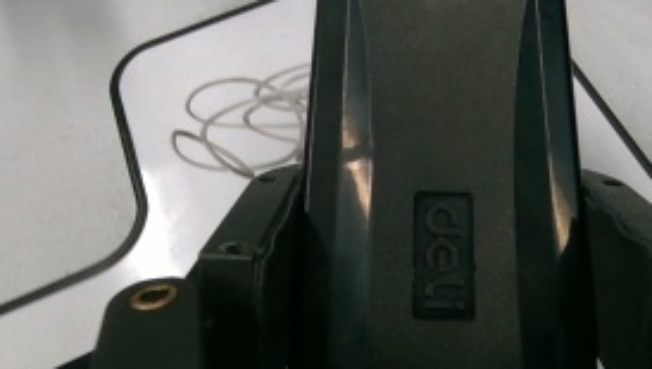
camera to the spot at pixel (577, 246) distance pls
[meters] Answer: approximately 0.074 m
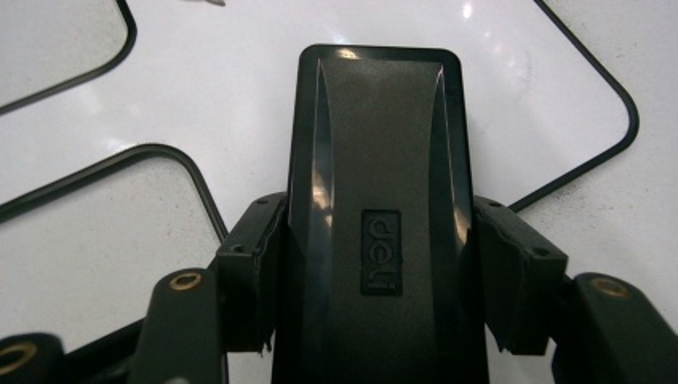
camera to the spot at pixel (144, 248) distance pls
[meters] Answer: approximately 0.118 m
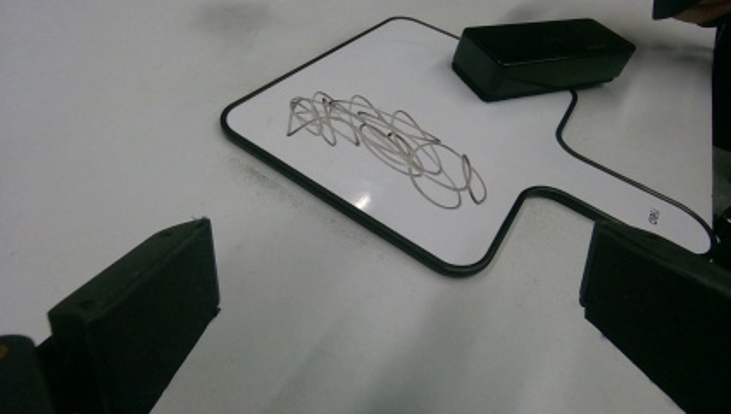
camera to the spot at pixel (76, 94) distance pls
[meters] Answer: approximately 0.212 m
